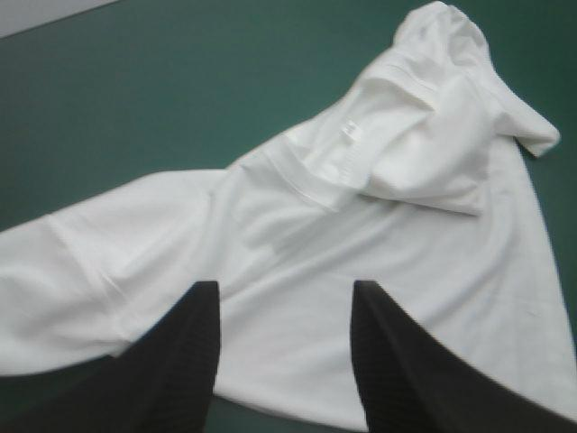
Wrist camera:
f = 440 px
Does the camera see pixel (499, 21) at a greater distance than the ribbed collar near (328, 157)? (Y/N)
Y

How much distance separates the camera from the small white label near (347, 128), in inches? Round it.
16 in

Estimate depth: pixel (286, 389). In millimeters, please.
317 mm

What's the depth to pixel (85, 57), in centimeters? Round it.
42 cm

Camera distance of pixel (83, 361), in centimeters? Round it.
31 cm

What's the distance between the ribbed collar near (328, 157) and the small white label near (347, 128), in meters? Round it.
0.03 m

